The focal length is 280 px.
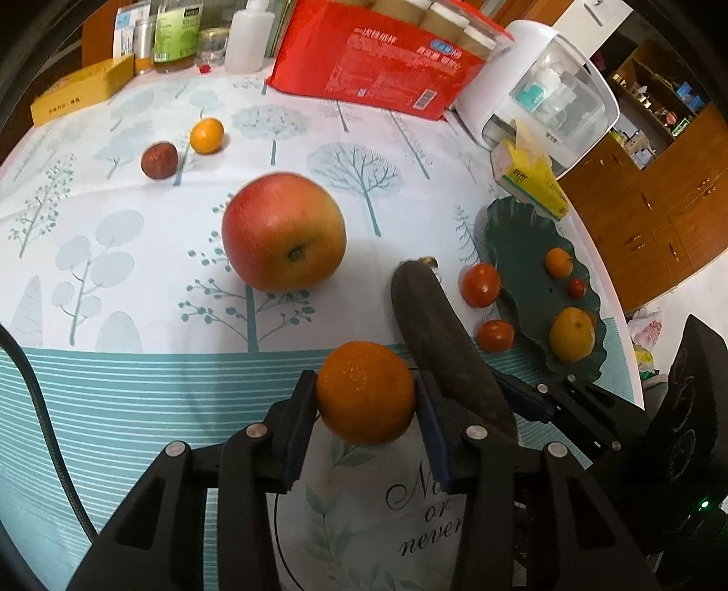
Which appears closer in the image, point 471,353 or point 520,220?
point 471,353

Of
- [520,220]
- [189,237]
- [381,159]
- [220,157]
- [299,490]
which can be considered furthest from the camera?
[520,220]

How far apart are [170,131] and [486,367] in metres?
0.340

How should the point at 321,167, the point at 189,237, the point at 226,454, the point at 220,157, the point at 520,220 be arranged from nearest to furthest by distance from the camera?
1. the point at 226,454
2. the point at 189,237
3. the point at 220,157
4. the point at 321,167
5. the point at 520,220

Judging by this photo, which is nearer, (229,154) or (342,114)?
(229,154)

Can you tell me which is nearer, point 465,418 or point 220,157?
point 465,418

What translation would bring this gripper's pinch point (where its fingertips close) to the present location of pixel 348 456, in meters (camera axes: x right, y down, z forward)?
(-0.008, 0.050, 0.014)

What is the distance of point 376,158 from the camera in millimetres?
268

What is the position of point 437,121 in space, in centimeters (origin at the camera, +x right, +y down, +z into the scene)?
(13.0, -32.2, 39.0)

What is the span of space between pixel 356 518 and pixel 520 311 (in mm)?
218

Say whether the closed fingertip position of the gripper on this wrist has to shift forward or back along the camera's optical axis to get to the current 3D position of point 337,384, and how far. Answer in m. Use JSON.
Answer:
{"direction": "back", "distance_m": 0.028}

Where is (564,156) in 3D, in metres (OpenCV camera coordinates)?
(0.390, -0.293, 0.374)

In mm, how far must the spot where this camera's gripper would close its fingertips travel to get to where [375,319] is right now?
64

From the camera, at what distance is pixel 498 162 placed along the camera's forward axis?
0.363 m

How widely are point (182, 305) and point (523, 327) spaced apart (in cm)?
26.0

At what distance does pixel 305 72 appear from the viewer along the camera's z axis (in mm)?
245

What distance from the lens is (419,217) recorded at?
0.818ft

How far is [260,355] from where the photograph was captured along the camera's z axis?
15.0 cm

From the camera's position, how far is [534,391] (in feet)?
0.443

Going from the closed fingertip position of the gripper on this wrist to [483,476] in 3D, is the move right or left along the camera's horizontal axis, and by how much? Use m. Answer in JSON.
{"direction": "right", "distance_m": 0.032}

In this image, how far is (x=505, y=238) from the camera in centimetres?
28.1

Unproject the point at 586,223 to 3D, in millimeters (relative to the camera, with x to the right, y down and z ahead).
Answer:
(1501, -566, 1361)

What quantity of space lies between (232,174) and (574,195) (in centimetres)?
212.0

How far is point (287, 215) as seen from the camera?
124mm

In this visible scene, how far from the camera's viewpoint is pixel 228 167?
195mm

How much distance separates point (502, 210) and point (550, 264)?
9.2 centimetres

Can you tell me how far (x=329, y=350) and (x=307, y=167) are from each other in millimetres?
166
